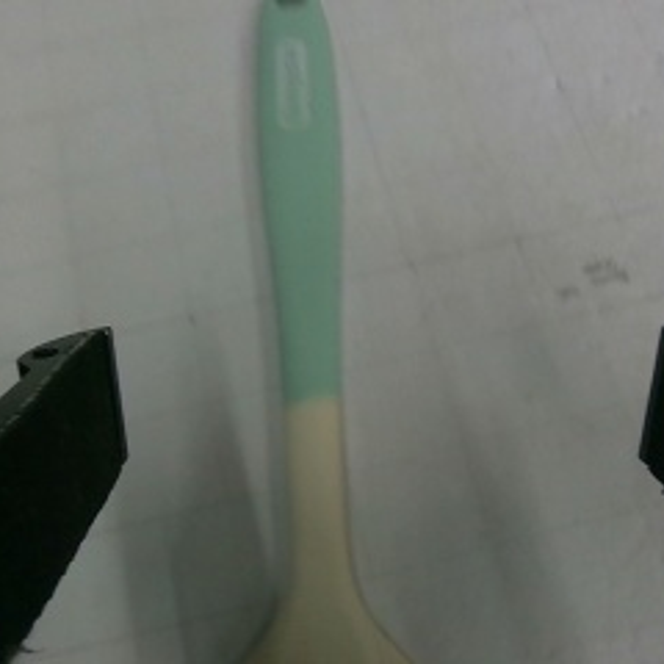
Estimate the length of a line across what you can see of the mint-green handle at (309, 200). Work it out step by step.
Physical size ≈ 1.7 cm
Opposite edges: (265, 202), (339, 199)
Size in pixels = √((339 − 265)² + (202 − 199)²) = 74 px
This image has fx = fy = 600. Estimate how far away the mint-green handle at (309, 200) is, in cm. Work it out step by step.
Distance = focal length × physical size ÷ size in pixels = 600 × 1.7 ÷ 74 = 13.8 cm
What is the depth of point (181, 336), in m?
0.127
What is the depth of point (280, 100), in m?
0.143
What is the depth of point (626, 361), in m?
0.122
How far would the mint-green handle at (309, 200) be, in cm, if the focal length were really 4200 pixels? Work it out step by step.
Distance = focal length × physical size ÷ size in pixels = 4200 × 1.7 ÷ 74 = 96.5 cm
